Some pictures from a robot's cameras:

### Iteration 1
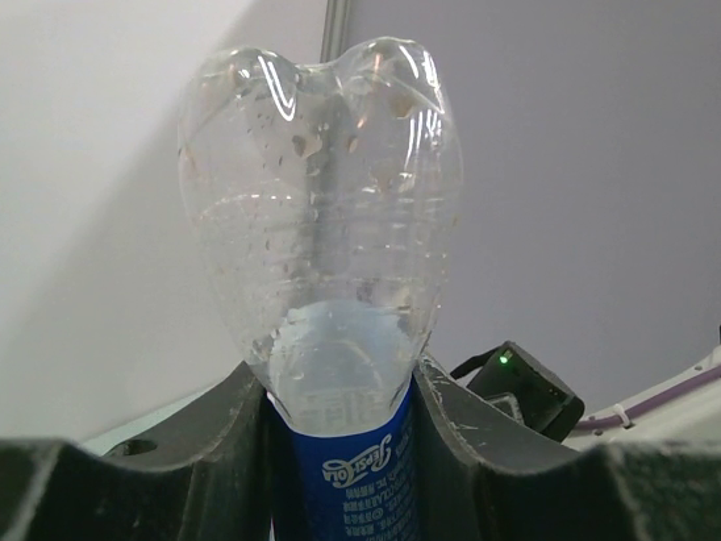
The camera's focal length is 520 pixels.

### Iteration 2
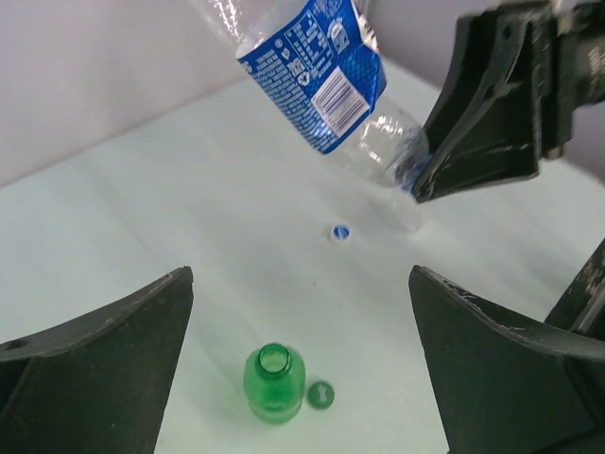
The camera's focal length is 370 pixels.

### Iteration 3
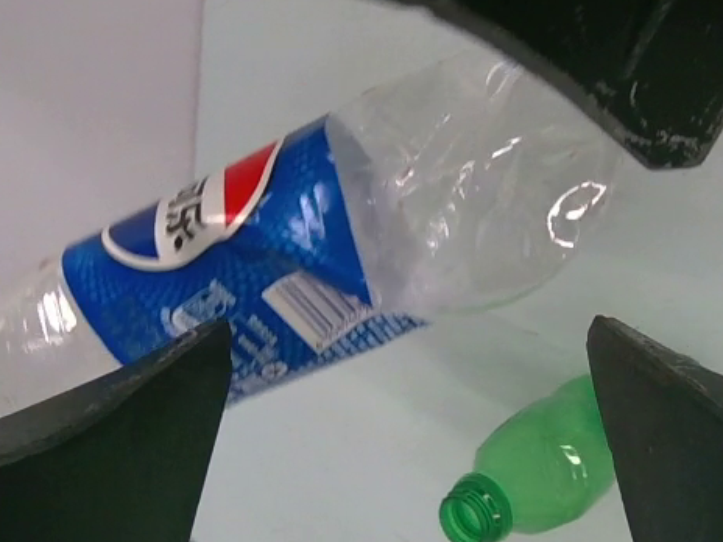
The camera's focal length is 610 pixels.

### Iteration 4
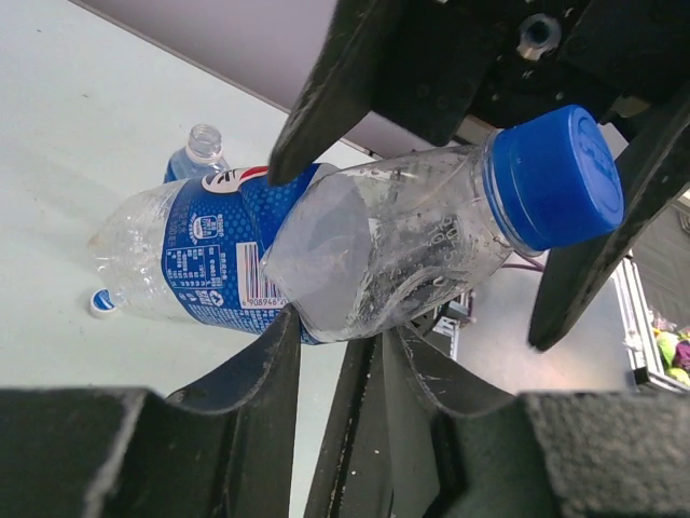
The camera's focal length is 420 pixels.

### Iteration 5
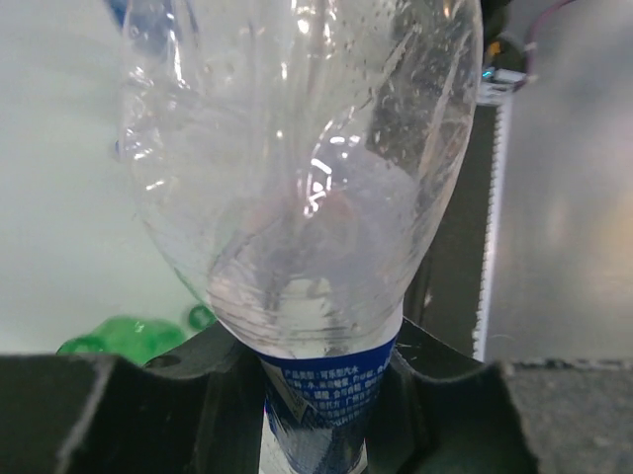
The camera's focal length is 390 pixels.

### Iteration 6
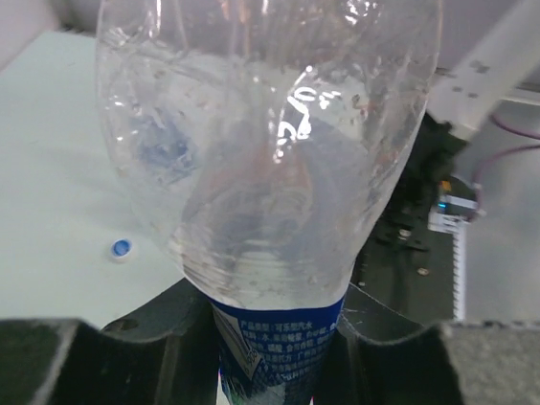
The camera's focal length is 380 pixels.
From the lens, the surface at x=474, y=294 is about 46.8 centimeters away.
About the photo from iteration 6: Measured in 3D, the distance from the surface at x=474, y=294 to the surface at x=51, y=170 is 64.0 centimeters.
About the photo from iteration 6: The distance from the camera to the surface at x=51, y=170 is 59.0 centimeters.
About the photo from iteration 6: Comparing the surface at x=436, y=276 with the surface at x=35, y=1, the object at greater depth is the surface at x=35, y=1.
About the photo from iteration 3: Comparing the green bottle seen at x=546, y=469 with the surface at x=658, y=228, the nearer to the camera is the green bottle seen at x=546, y=469.
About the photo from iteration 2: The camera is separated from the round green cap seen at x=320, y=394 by 42.1 centimeters.
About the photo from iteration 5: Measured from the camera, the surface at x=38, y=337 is 41.6 centimeters away.
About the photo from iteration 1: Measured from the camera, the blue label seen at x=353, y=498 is 9.7 centimeters away.
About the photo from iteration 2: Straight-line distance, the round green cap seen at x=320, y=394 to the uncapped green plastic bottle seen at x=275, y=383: 13.9 centimeters.
